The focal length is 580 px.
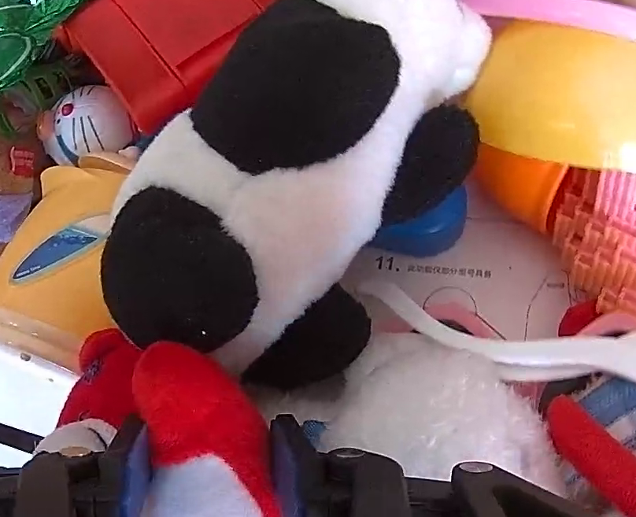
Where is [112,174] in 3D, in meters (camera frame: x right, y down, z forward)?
(-0.081, -0.035, 0.226)

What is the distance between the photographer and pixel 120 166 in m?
0.227

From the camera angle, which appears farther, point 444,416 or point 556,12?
point 556,12

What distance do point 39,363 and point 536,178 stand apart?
0.586 ft

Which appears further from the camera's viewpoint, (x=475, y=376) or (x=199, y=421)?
(x=475, y=376)

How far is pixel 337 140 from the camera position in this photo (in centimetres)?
14.3

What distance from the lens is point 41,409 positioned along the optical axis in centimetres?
22.1

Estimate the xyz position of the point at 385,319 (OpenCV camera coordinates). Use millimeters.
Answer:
(22, 20, 194)

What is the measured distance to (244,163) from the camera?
14.8cm

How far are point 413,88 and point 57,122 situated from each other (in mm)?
168

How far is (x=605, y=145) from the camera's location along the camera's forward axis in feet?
0.517

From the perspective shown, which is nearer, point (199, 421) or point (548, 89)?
point (199, 421)

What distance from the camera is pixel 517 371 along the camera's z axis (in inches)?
5.90

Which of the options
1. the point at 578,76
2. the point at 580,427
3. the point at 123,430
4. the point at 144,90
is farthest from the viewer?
the point at 144,90

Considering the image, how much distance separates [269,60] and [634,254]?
0.399 ft

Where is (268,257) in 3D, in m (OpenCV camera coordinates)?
(-0.012, 0.000, 0.148)

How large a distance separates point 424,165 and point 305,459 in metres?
0.090

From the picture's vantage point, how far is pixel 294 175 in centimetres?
14.7

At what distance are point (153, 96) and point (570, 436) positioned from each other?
18.7 cm

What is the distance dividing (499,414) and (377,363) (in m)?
0.040

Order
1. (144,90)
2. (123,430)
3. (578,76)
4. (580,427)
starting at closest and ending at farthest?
(123,430), (580,427), (578,76), (144,90)

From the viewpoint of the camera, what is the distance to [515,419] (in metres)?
0.137

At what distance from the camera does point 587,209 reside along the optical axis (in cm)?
18.0
